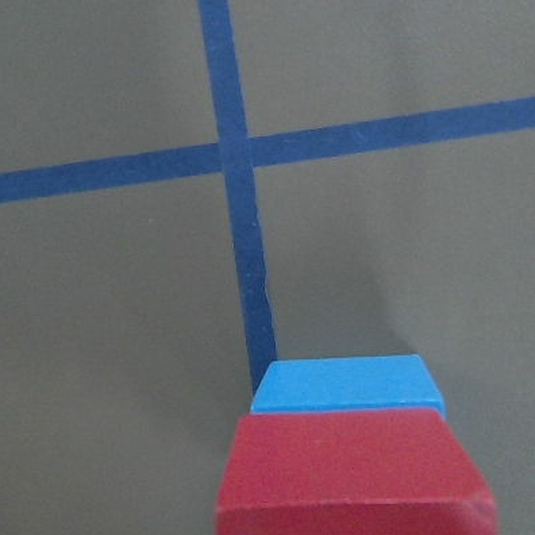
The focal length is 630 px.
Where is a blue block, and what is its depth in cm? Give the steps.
Pixel: (342, 385)
Edge pixels: (261, 382), (437, 386)
Size in the image = sqrt((437 - 261)^2 + (386 - 382)^2) = 176 px
Physical size ≈ 5.1 cm
Distance from the camera = focal length * physical size / size in the image = 630 * 5.1 / 176 = 18.3 cm
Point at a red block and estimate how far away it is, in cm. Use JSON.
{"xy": [354, 472], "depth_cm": 13.2}
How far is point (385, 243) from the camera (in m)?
0.21
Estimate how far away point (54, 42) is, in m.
0.21
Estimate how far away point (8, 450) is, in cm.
22.2
